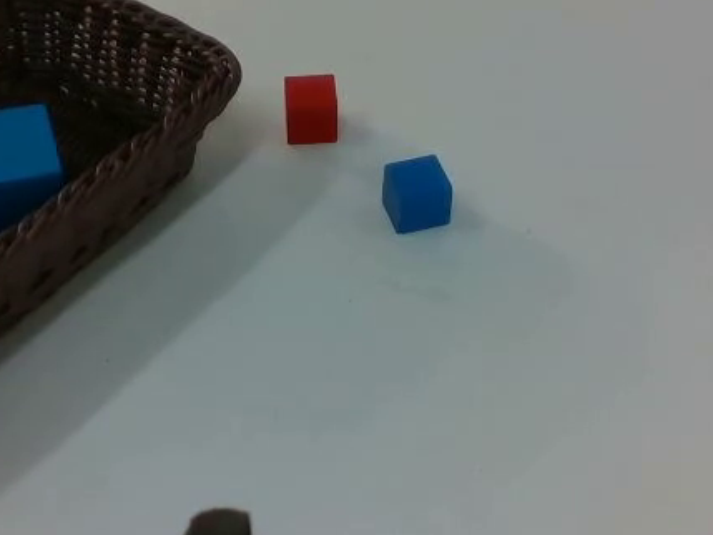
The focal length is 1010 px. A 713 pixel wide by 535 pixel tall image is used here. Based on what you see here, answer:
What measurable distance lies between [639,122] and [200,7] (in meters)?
0.291

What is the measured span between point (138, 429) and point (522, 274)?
209 mm

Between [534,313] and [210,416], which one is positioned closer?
[210,416]

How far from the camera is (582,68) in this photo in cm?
64.6

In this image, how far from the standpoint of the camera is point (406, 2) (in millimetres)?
692

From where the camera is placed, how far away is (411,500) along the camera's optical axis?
429mm

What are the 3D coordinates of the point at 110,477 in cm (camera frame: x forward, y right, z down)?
(42.9, -10.6, 9.1)

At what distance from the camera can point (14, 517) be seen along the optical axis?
0.414 m

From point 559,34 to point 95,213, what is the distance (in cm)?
34.6

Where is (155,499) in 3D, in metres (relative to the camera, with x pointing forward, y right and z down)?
(0.423, -0.085, 0.099)

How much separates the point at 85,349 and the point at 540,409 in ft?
0.705

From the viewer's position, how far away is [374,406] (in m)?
0.462

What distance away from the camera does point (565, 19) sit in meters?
0.683

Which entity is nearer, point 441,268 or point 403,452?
point 403,452

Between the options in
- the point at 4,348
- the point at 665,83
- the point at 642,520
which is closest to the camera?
the point at 642,520

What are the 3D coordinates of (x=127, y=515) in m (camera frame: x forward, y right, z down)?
(0.417, -0.096, 0.104)

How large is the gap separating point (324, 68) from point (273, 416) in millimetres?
265

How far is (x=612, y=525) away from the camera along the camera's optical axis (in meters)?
0.426

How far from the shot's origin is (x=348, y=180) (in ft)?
1.866

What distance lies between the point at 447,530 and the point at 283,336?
0.412ft

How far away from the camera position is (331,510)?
1.390 ft

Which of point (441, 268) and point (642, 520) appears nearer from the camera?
point (642, 520)

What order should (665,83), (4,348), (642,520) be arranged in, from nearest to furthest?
(642,520), (4,348), (665,83)
